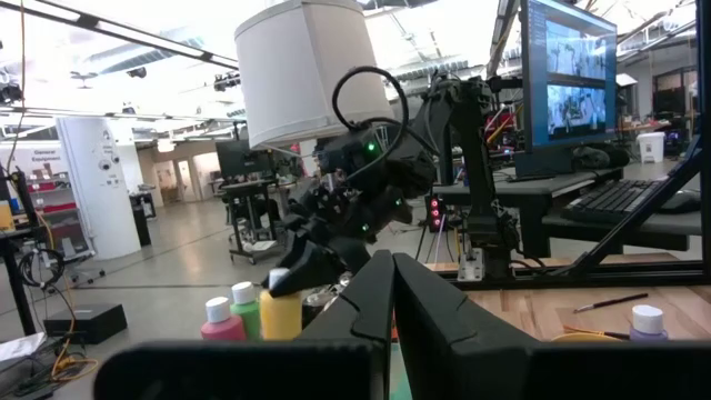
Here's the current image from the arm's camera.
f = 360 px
Is the green bottle at x=246, y=307 found on the right side of the jaws from the camera's view? Reply YES or NO.

NO.

Is the pink bottle at x=223, y=328 found on the right side of the jaws from the camera's view? Reply YES or NO.

NO.

Is the white cap at x=648, y=322 found on the right side of the jaws from the camera's view? Reply YES or NO.

YES.

